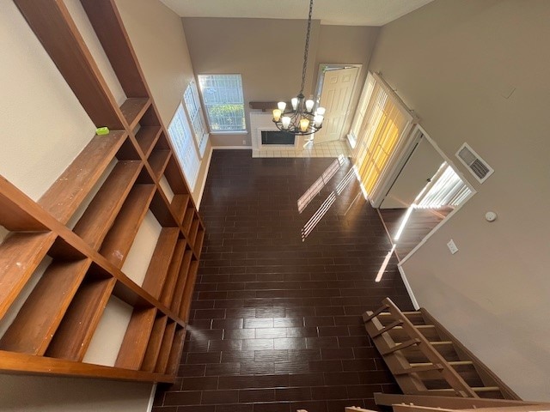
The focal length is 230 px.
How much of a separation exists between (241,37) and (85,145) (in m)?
3.66

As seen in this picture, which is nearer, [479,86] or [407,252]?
[479,86]

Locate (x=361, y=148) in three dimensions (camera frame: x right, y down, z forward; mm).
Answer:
(1898, -1275, 5082)

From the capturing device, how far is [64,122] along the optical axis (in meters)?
1.51

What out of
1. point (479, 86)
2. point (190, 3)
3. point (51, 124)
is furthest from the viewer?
point (190, 3)

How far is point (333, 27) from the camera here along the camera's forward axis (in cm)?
418

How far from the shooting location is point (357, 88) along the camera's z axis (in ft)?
16.9

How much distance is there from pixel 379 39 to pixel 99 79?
4.72m

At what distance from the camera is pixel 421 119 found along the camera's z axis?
3.10 meters

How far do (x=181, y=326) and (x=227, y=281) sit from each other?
31.3 inches

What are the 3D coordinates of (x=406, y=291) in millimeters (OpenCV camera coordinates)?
(1914, 1249, 3377)

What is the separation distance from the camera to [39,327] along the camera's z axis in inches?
41.3

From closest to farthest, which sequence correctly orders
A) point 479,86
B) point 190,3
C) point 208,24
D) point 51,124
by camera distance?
point 51,124, point 479,86, point 190,3, point 208,24

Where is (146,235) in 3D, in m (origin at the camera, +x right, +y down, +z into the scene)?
(-1.32, 0.30, 2.38)

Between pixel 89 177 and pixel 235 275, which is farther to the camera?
pixel 235 275

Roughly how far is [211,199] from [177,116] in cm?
159

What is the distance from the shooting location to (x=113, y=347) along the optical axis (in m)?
1.79

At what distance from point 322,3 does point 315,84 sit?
1761 mm

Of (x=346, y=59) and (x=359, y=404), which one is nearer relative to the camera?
(x=359, y=404)

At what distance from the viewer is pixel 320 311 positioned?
3121 millimetres

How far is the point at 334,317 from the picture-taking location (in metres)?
3.07

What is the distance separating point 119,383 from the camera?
1.94m

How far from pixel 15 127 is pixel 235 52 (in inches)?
158
